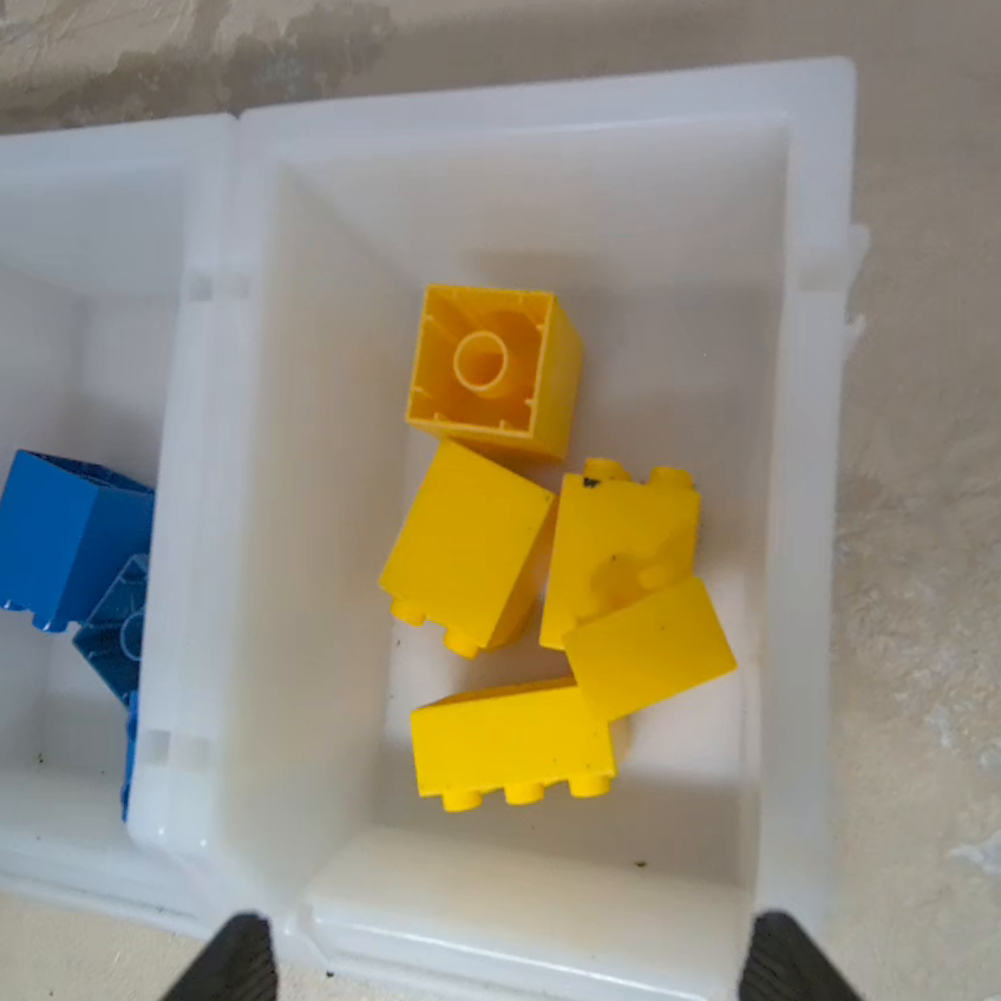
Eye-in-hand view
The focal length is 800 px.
Question: Turned a quarter turn counterclockwise, would the yellow brick seen at [464, 573] sit above the blue lego seen at [70, 529] in the picture?
Answer: yes

Question: In image pixels, stepping by dx = x of the blue lego seen at [70, 529] minus x of the yellow brick seen at [464, 573] moves you which way, left or right?
Answer: left

